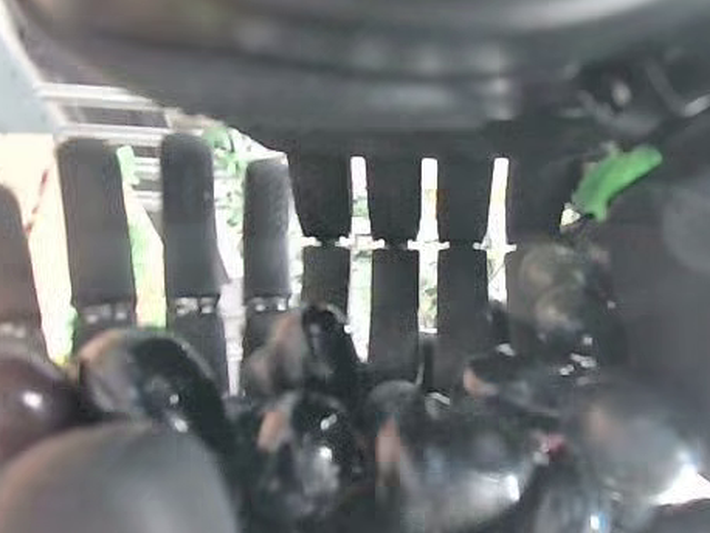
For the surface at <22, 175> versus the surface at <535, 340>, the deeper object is the surface at <22, 175>.
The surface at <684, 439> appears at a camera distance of 6.2 centimetres.
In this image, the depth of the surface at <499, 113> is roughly 6.2 centimetres.
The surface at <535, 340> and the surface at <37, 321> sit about 12.0 centimetres from each other.
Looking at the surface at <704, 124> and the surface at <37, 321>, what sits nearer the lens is the surface at <704, 124>.
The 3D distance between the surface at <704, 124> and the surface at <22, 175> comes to 76.8 centimetres.
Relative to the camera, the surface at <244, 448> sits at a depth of 8.1 centimetres.
